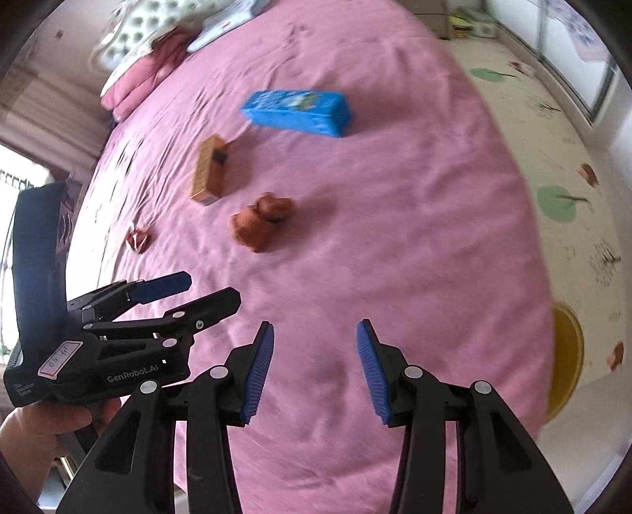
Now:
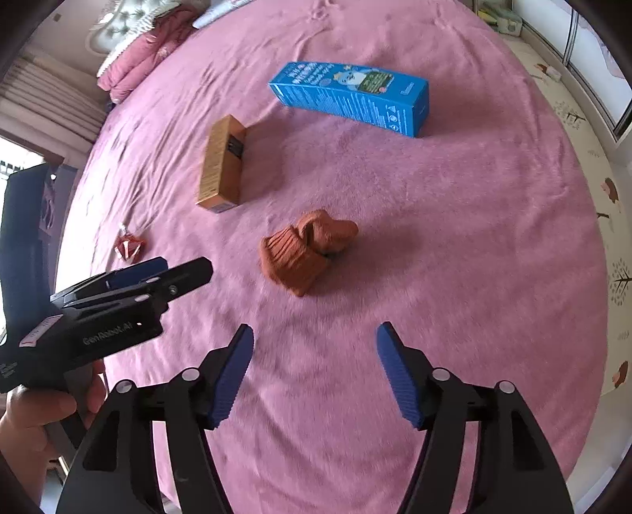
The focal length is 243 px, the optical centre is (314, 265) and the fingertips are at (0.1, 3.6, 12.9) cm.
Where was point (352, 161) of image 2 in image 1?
[294, 159]
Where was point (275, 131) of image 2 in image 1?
[248, 143]
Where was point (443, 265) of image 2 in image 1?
[353, 221]
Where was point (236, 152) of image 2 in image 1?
[219, 161]
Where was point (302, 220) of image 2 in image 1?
[256, 199]
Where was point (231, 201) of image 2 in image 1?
[215, 195]
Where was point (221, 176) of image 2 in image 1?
[208, 178]
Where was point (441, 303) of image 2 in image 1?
[352, 247]
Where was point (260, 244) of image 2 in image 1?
[230, 219]
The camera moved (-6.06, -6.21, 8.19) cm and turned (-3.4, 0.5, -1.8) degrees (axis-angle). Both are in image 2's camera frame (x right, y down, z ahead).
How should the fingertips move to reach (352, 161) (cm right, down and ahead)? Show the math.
Same point in image 1: (294, 159)
Lens distortion: too large to triangulate
Depth ≈ 21.7 cm
Right of the camera ≈ 3.7 cm
Down from the camera ≈ -10.0 cm
From the fingertips = (right, down, depth) - fingertips = (3.7, -10.0, 21.7) - (0.1, 3.6, 12.9) = (3.6, -13.6, 8.8) cm
Would the fingertips close on that exact spot? no
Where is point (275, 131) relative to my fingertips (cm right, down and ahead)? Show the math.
Same point in image 1: (248, 143)
Lens distortion: too large to triangulate
Depth ≈ 26.2 cm
Right of the camera ≈ -4.7 cm
Down from the camera ≈ -16.5 cm
From the fingertips = (right, down, depth) - fingertips = (-4.7, -16.5, 26.2) - (0.1, 3.6, 12.9) = (-4.8, -20.1, 13.3) cm
Would the fingertips close on that exact spot? no
